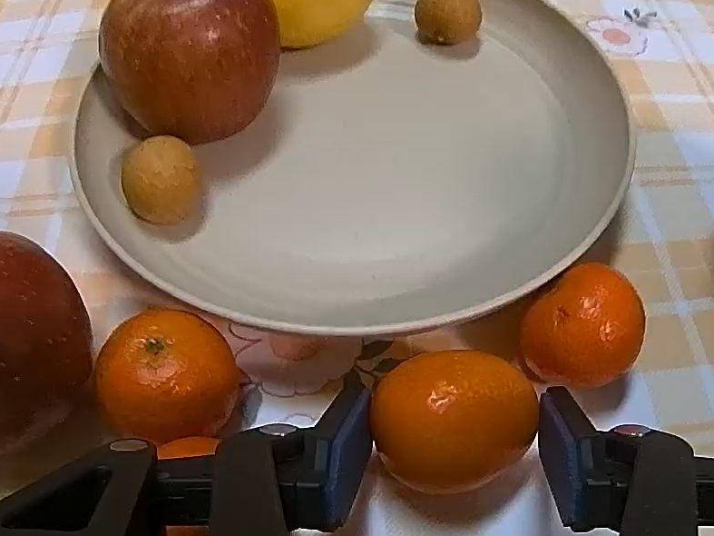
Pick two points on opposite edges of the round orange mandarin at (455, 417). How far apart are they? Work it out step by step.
True span ≈ 3.2 cm
Endpoints: (455, 350), (455, 493)
Span in the image = 493 - 350 = 143 px
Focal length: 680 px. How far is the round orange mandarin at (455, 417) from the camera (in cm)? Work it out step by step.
Depth = focal length × true span / span in the image = 680 × 3.2 / 143 = 15.2 cm
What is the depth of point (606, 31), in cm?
31.2
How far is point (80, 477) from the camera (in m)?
0.083
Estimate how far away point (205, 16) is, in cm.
19.4
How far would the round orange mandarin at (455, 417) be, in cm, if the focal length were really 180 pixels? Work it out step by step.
Depth = focal length × true span / span in the image = 180 × 3.2 / 143 = 4.0 cm
